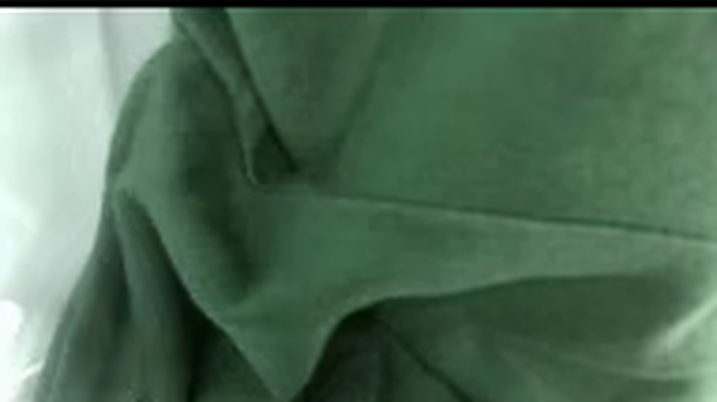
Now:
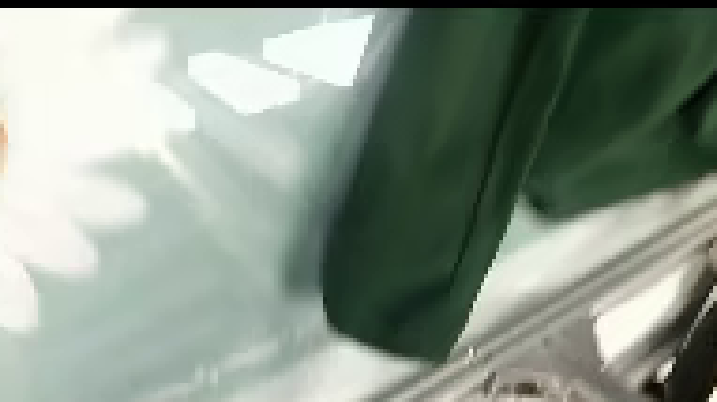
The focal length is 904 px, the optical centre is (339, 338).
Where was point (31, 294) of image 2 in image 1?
out of view
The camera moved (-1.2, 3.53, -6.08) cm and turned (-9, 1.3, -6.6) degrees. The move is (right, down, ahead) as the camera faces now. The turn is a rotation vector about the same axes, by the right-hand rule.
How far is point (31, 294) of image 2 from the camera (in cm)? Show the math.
Match in image 1: out of view, so can't triangulate
Depth ≈ 22.0 cm
